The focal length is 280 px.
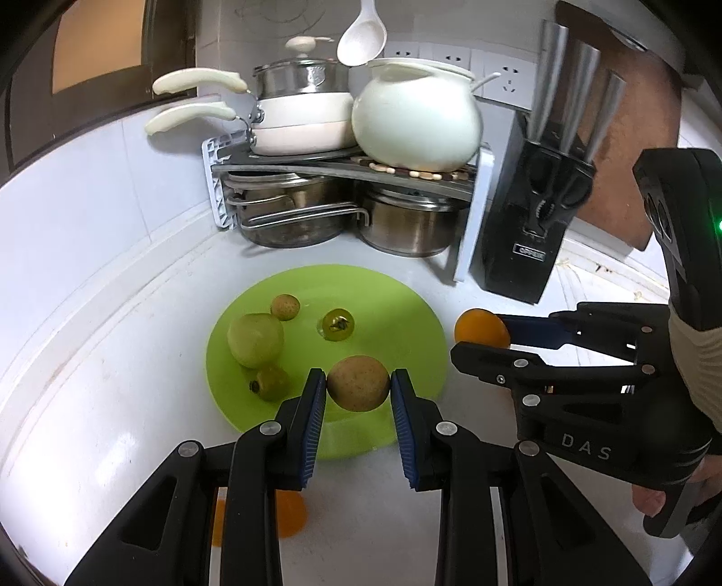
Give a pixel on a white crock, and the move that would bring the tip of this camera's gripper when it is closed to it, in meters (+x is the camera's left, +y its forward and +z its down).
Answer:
(415, 121), offset (-0.056, 0.093, -0.215)

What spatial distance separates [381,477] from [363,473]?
0.014 meters

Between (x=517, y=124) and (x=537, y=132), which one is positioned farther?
(x=517, y=124)

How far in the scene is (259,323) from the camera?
0.704 feet

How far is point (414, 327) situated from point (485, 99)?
0.385 metres

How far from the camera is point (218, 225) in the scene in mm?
413

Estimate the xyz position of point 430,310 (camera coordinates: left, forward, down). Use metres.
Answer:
(-0.072, 0.272, 0.005)

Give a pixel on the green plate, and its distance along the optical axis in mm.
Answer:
(406,315), 276 mm

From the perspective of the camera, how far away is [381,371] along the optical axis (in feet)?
0.390

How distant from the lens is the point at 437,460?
0.222ft

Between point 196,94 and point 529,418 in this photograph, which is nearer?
point 529,418

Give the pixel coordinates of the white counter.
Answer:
(113, 405)

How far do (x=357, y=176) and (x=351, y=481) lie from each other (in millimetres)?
290

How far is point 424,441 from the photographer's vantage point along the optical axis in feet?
0.240

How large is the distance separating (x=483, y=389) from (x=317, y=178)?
303mm

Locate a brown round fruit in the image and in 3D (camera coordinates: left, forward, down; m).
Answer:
(358,383), at (0.000, 0.114, 0.033)

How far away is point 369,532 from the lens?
0.459ft

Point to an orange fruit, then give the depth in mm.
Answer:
(291, 518), 126 mm

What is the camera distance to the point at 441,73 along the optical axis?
0.190 m

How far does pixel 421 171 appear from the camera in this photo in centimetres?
27.2

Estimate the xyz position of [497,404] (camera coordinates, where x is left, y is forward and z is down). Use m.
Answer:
(-0.123, 0.214, 0.087)

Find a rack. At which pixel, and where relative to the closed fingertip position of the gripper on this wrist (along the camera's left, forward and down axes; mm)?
[469, 243], offset (-120, 148, -102)

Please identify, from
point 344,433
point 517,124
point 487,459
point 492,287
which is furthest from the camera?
point 492,287
